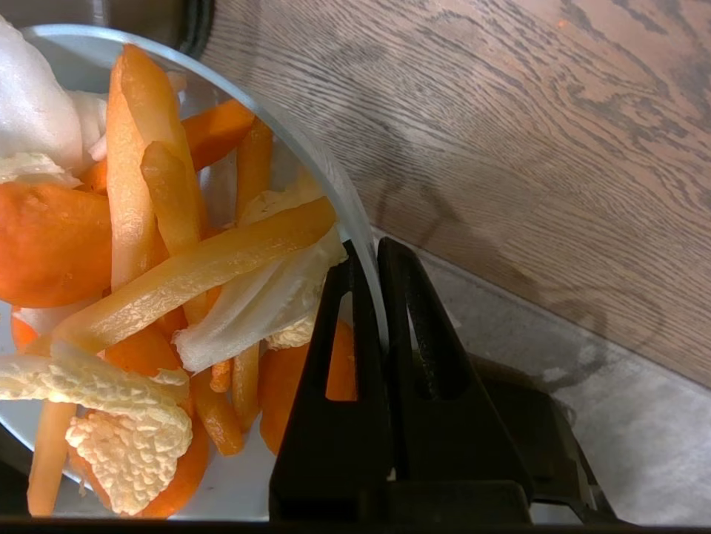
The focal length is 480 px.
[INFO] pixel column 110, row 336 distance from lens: 11 cm.
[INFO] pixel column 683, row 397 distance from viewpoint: 72 cm.
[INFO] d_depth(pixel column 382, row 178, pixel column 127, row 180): 43 cm.
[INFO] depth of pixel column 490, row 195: 55 cm.
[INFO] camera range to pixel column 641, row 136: 49 cm.
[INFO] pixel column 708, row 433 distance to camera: 77 cm.
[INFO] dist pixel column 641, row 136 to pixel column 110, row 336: 54 cm.
